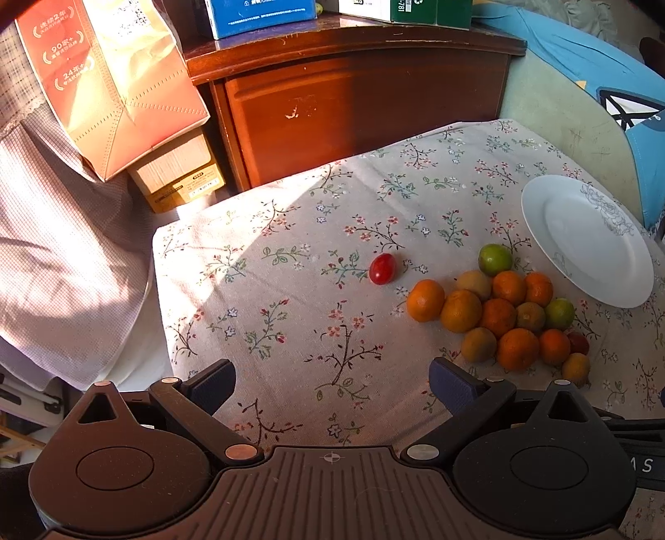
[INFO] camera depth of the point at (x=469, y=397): 98 mm
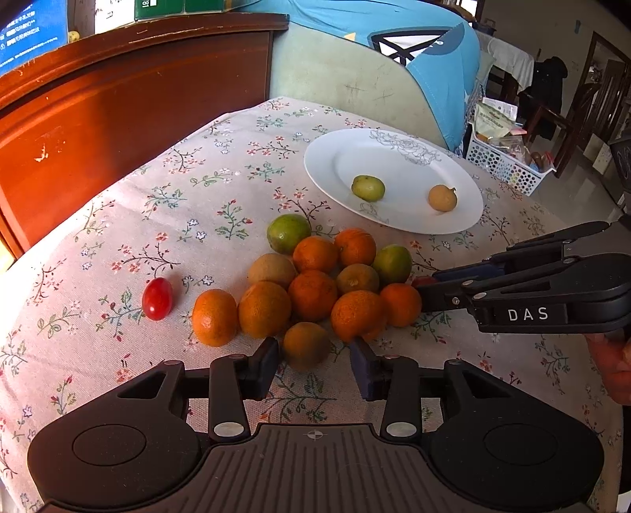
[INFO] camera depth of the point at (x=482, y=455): 46 mm
